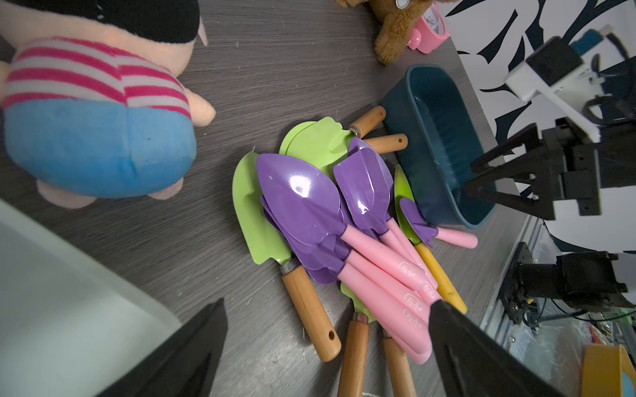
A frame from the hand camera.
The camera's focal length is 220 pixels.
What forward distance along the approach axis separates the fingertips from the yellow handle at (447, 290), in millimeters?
about 145 mm

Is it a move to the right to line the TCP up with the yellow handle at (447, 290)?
yep

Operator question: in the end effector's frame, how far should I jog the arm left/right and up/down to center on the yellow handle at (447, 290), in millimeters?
164 mm right, then 156 mm down

